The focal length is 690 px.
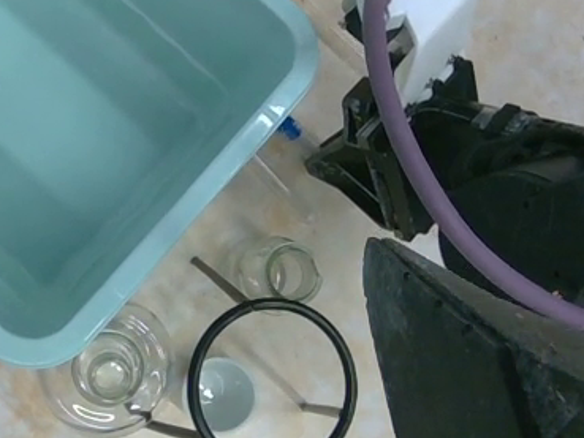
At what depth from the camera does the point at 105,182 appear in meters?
0.430

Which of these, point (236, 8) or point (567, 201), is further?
point (236, 8)

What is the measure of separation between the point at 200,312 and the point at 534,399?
14.59 inches

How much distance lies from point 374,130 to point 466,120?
45mm

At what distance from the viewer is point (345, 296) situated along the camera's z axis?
1.566 feet

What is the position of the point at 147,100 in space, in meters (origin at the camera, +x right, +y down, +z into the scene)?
(-0.096, -0.079, 0.444)

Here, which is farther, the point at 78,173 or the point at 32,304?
the point at 78,173

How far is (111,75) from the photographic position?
1.435 feet

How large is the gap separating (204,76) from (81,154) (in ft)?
0.309

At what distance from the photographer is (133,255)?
0.963 feet

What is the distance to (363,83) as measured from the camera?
1.168 ft

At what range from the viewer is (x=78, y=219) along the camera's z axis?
42.2cm

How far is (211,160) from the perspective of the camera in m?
0.319

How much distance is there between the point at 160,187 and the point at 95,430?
149mm

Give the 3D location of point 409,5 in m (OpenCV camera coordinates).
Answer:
(0.051, -0.095, 0.311)

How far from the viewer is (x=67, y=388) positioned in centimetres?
41.2

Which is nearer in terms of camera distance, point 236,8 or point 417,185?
point 417,185

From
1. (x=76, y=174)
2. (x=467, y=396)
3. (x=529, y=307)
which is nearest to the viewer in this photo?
(x=467, y=396)

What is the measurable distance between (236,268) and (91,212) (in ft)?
0.328

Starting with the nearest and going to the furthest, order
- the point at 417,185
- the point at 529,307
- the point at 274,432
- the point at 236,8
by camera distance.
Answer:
the point at 529,307 → the point at 417,185 → the point at 236,8 → the point at 274,432

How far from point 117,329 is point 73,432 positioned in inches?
2.68

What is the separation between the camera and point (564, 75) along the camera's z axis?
550mm

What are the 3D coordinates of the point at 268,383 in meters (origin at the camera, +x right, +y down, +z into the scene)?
(-0.018, 0.106, 0.455)
